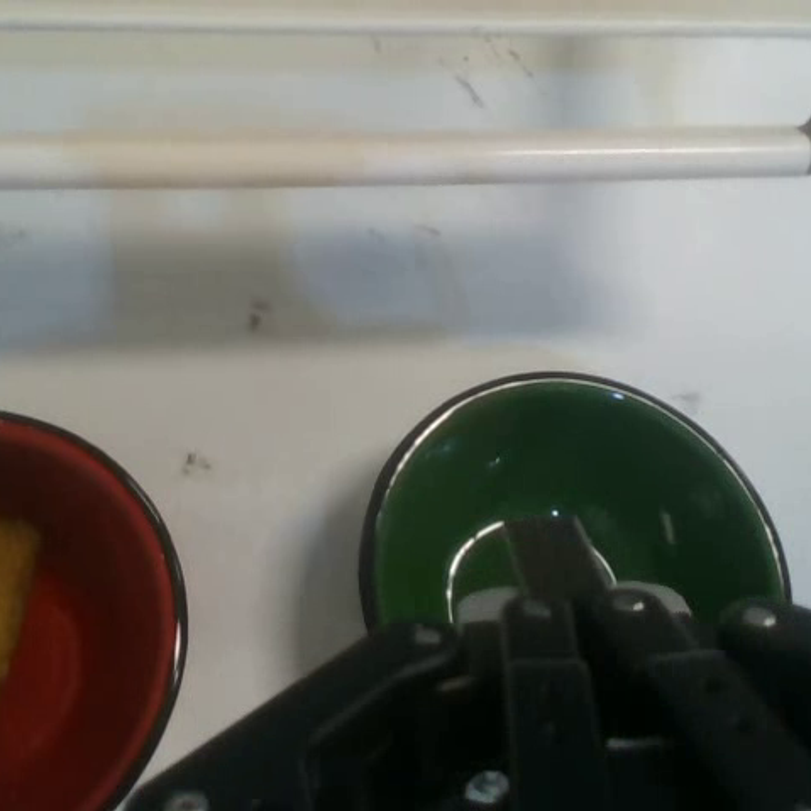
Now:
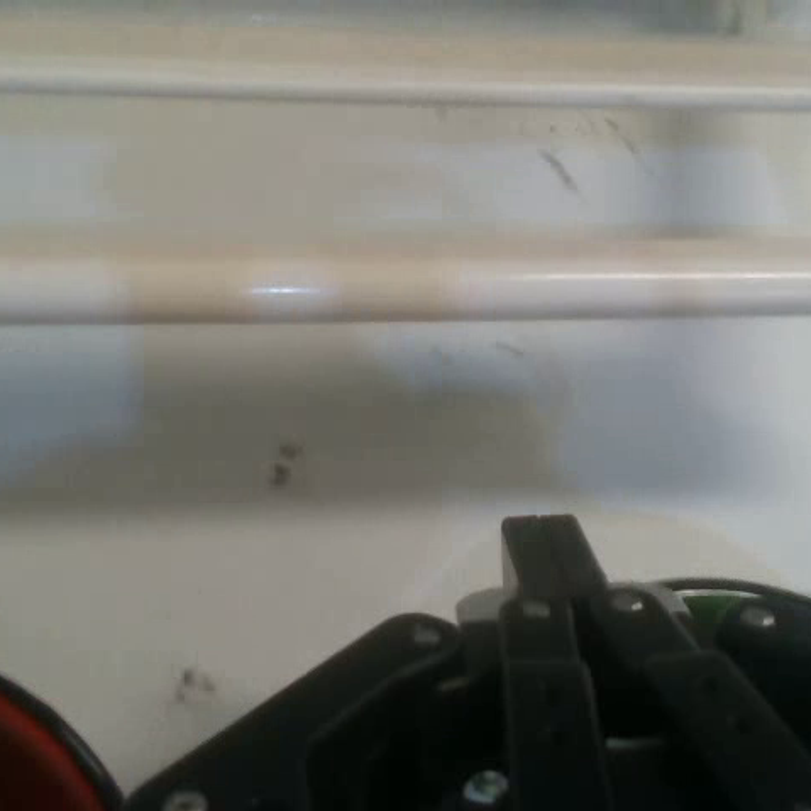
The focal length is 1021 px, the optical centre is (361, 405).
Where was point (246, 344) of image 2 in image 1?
[226, 227]
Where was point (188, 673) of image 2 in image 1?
[191, 456]
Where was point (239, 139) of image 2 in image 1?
[217, 69]
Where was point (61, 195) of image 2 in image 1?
[79, 115]
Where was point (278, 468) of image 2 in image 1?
[252, 316]
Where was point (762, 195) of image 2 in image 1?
[630, 109]
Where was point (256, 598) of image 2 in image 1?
[239, 408]
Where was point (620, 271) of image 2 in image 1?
[477, 149]
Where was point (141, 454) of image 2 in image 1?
[150, 308]
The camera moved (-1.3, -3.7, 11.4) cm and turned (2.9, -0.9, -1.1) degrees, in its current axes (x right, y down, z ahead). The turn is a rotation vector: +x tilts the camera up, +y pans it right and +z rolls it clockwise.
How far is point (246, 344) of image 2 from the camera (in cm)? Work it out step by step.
Match in image 1: (226, 227)
Lens distortion: small
With the camera's turn undone = (226, 227) rotated by (-2.9, 0.9, 1.1) degrees = (246, 278)
Parallax in y = 278 - 344 = -66 px
Pixels from centre = 278 - 405 = -127 px
Depth = (focal length × move down - pixels from centre × move ahead) / parallax = (1021 × (-3.7) - (-127) × 11.4) / (-66) = (-3777.7 - (-1447.8)) / (-66) = -2329.9 / (-66) = 35.3 cm
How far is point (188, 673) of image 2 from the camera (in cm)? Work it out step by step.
Match in image 1: (191, 456)
Lens distortion: small
With the camera's turn undone = (191, 456) rotated by (-2.9, 0.9, 1.1) degrees = (205, 505)
Parallax in y = 505 - 673 = -168 px
Pixels from centre = 505 - 405 = 100 px
Depth = (focal length × move down - pixels from centre × move ahead) / parallax = (1021 × (-3.7) - 100 × 11.4) / (-168) = (-3777.7 - 1140) / (-168) = -4917.7 / (-168) = 29.3 cm
